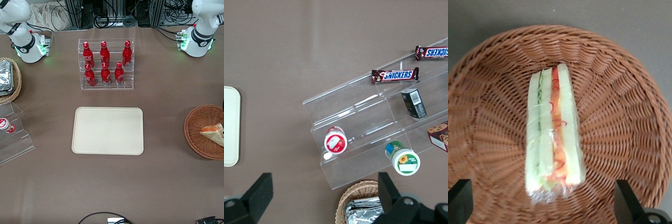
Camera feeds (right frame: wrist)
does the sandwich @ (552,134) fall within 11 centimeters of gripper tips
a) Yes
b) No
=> a
